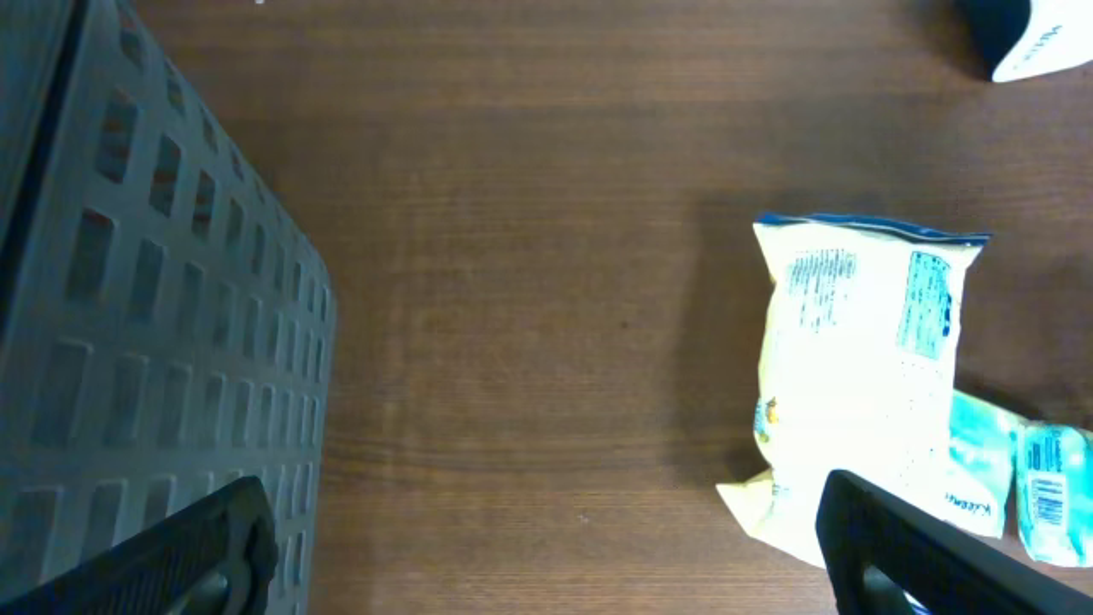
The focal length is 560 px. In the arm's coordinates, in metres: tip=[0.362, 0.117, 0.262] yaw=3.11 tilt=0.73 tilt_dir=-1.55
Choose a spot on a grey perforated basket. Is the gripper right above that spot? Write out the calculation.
Grey perforated basket: pixel (168, 299)
Going straight down, the gripper lands at: (567, 474)
Gap right in the image: about -0.129 m
Gap up in the image: about 0.058 m
Image right, in the arm's axes = (cos(yaw), sin(yaw)) = (cos(3.11), sin(3.11)) = (-1.000, 0.032)
Image up, in the arm's axes = (-sin(yaw), cos(yaw)) = (-0.032, -1.000)
Move = gap right * image right + gap up * image up = -0.129 * (-1.000, 0.032) + 0.058 * (-0.032, -1.000) = (0.127, -0.062) m
Goal = tip + move = (0.362, 0.117) + (0.127, -0.062) = (0.489, 0.055) m
Distance to move = sqrt(0.127^2 + (-0.062)^2) = 0.141 m
Lined up (within 0.02 m)? 0.141 >= 0.02, so no
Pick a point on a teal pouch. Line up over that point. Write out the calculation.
Teal pouch: pixel (1052, 445)
Going straight down, the gripper lands at: (567, 474)
Gap right in the image: about 0.275 m
Gap up in the image: about 0.017 m
Image right, in the arm's axes = (cos(yaw), sin(yaw)) = (cos(3.11), sin(3.11)) = (-1.000, 0.032)
Image up, in the arm's axes = (-sin(yaw), cos(yaw)) = (-0.032, -1.000)
Move = gap right * image right + gap up * image up = 0.275 * (-1.000, 0.032) + 0.017 * (-0.032, -1.000) = (-0.276, -0.008) m
Goal = tip + move = (0.362, 0.117) + (-0.276, -0.008) = (0.086, 0.109) m
Distance to move = sqrt((-0.276)^2 + (-0.008)^2) = 0.276 m
Lined up before the move (within 0.02 m)? 0.276 >= 0.02, so no
